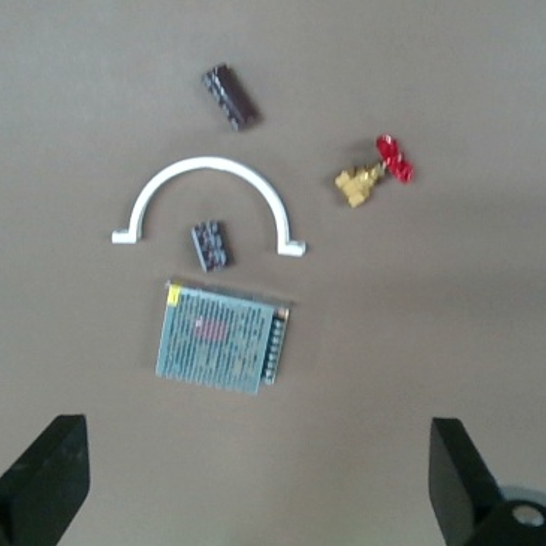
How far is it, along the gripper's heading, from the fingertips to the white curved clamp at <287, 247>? Along the tool axis, the white curved clamp at <287, 247> sits beyond the tool tip by 432 mm.
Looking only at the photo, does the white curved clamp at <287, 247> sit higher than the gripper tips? Yes.
